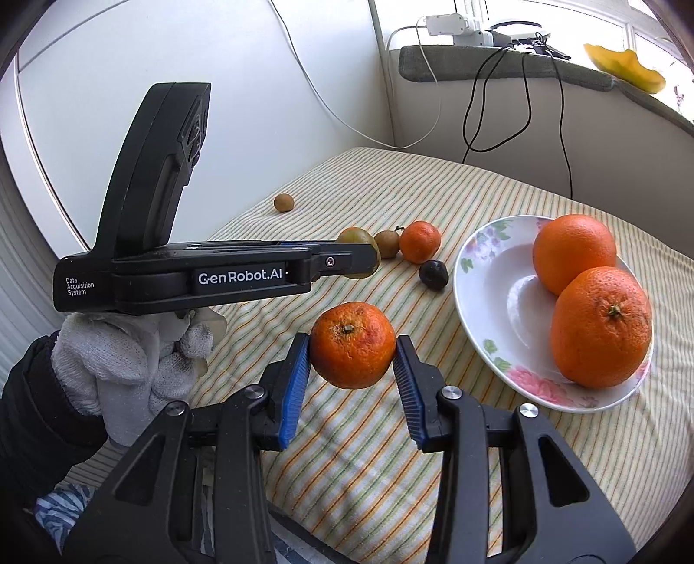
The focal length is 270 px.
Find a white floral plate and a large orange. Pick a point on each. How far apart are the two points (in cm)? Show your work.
White floral plate: at (504, 306), depth ≈ 17.2 cm
Large orange: at (352, 337), depth ≈ 10.3 cm
Difference in the image plane ≈ 11.3 cm
Depth difference = 17.2 − 10.3 = 6.9 cm
Distance = √(difference in the image plane² + depth difference²) = √(11.3² + 6.9²) = 13.2 cm
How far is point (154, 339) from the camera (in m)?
0.10
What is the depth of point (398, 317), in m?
0.19
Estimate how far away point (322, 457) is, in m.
0.13
